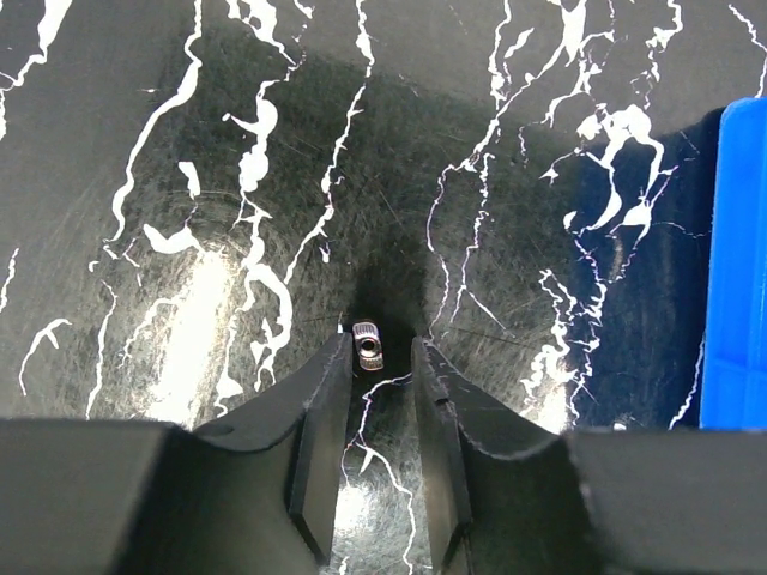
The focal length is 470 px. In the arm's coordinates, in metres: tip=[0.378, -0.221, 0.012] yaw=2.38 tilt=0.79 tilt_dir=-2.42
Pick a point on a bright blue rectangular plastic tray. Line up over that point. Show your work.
Bright blue rectangular plastic tray: pixel (734, 400)
Going straight down, the gripper lands at: (379, 352)
Error right in the image ≈ 0.112 m
Error up in the image ≈ -0.013 m
Image right, in the arm's axes = (cos(yaw), sin(yaw)) = (cos(2.38), sin(2.38)) = (-0.724, 0.690)
Image up, in the arm's axes = (-sin(yaw), cos(yaw)) = (-0.690, -0.724)
Move = error right × image right + error up × image up = 0.112 × (-0.724, 0.690) + (-0.013) × (-0.690, -0.724) = (-0.072, 0.087) m
Target = tip + move = (0.378, -0.221) + (-0.072, 0.087) = (0.306, -0.134) m
Length of the move = √((-0.072)² + 0.087²) = 0.113 m
Lined up before the move (within 0.02 m)? 0.113 ≥ 0.02, so no
